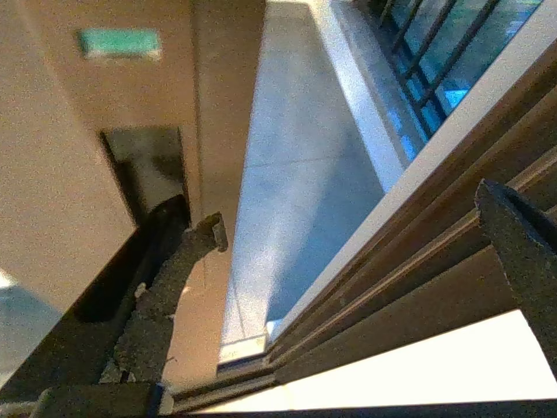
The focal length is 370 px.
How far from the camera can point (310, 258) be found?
132.3 centimetres

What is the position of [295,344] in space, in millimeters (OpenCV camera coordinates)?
(39, 300, 829)

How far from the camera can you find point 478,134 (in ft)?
0.764

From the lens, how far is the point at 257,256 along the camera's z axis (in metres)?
1.293

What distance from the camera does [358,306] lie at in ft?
1.601

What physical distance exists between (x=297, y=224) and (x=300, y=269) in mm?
167

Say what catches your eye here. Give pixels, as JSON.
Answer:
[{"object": "door jamb", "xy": [458, 255]}]

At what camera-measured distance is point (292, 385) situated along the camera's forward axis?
3.341 feet

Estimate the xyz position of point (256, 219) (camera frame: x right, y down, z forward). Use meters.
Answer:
(-0.072, 0.038, 1.349)

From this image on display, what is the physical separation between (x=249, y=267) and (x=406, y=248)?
963 millimetres

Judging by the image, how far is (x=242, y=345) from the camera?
1.163m

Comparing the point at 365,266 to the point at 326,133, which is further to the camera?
the point at 326,133

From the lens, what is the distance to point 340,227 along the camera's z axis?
1.395 meters

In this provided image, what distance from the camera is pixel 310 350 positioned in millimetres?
753

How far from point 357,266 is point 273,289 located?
2.723ft

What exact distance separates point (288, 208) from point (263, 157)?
23.2 centimetres

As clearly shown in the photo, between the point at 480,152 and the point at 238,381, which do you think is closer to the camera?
the point at 480,152

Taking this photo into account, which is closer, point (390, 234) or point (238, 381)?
point (390, 234)
